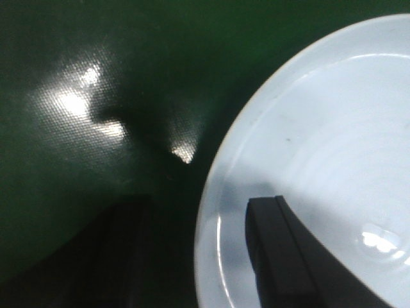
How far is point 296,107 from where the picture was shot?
0.482 ft

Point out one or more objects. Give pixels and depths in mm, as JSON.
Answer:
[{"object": "plate", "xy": [333, 147], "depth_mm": 152}]

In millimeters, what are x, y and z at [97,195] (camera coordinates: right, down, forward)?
(-42, 23, 132)

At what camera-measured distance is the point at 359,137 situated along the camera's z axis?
0.15 metres

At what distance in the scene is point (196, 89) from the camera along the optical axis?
133 mm

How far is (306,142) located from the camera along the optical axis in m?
0.15

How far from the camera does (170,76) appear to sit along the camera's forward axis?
0.13 m

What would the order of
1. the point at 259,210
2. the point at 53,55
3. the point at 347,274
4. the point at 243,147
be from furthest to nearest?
the point at 243,147
the point at 53,55
the point at 259,210
the point at 347,274

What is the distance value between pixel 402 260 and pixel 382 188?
0.04m

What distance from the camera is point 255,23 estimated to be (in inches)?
5.18

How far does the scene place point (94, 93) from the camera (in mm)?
127

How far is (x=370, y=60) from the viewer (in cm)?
14.9

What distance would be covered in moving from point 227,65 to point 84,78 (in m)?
0.06

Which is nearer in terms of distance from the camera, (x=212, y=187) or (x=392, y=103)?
(x=212, y=187)

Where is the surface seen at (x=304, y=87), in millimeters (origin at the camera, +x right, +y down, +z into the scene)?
(50, -25, 147)

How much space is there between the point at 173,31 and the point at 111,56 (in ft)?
0.09

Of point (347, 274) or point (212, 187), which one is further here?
point (212, 187)

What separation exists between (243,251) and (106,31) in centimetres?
11.1
